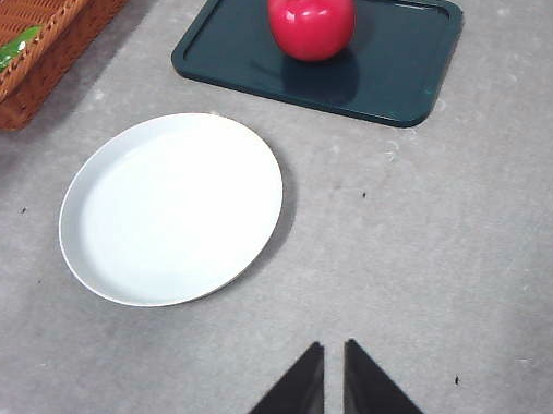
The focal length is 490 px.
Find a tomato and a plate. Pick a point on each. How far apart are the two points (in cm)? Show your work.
Tomato: pixel (312, 12), depth ≈ 43.3 cm
Plate: pixel (171, 209), depth ≈ 42.0 cm
Offset in the image plane ≈ 21.1 cm
Depth offset = 43.3 - 42.0 = 1.3 cm
Total distance = sqrt(offset in the image plane^2 + depth offset^2) = sqrt(21.1^2 + 1.3^2) = 21.1 cm
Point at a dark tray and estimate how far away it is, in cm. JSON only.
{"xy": [384, 78], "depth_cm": 46.9}
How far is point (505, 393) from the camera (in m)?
0.332
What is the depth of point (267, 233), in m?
0.388
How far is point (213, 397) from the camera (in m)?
0.348
